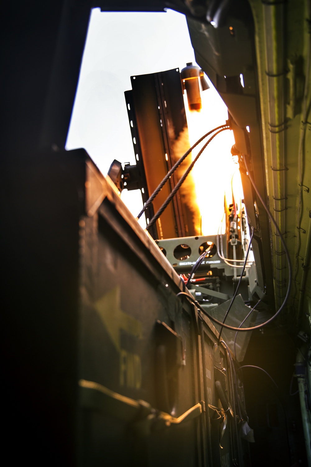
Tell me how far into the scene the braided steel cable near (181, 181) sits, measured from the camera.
I'd estimate 298.2 cm.
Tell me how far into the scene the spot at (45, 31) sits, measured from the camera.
I'd estimate 172.0 cm.
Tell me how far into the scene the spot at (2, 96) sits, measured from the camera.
I'd estimate 169.9 cm.
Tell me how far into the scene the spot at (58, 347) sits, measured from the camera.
I'd estimate 155.5 cm.
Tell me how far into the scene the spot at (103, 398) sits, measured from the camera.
I'd estimate 157.9 cm.
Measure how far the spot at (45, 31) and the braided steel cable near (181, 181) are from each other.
The distance is about 142.9 cm.
